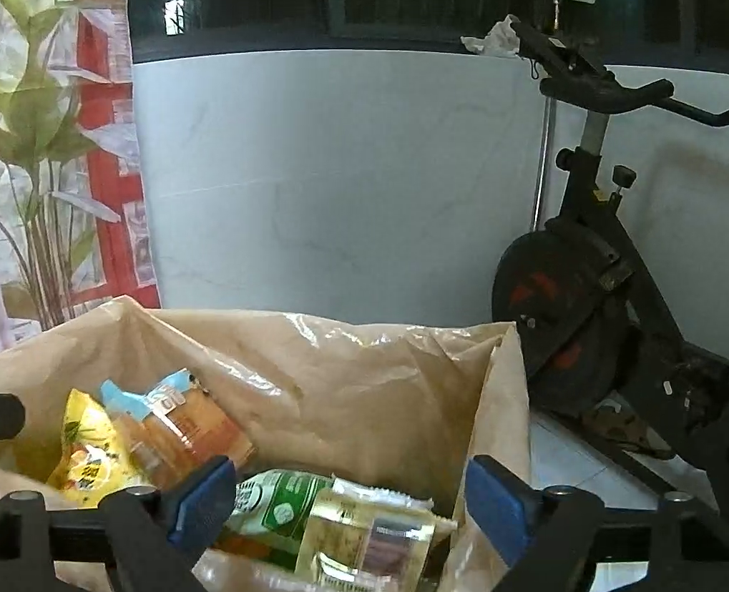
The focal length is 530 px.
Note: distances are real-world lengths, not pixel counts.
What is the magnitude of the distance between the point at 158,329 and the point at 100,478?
0.124 metres

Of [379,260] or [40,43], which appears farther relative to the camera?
[379,260]

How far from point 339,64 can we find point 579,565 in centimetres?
126.0

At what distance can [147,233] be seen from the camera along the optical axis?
2.690ft

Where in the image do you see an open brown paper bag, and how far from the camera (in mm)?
(353, 376), 317 mm

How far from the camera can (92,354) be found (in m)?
0.338

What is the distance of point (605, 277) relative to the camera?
106.8cm

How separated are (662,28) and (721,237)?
0.647 metres

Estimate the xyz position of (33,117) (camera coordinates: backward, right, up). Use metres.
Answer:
(-0.591, -0.441, 0.250)

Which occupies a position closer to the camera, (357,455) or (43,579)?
(43,579)

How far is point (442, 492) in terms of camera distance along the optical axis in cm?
32.5

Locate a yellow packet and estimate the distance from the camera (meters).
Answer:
(88, 440), 0.295 meters

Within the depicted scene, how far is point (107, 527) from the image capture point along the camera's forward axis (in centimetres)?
7.4

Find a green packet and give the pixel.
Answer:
[281,497]

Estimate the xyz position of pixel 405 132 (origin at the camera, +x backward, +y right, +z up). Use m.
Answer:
(-1.298, 0.105, 0.412)

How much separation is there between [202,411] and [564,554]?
0.941 feet

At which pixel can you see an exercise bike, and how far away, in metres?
(639, 304), 1.033 metres

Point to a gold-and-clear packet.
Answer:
[374, 540]

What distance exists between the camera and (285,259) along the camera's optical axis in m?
1.244

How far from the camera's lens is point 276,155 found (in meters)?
1.166

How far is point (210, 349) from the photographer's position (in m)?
0.356

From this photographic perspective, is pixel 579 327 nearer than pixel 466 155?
Yes
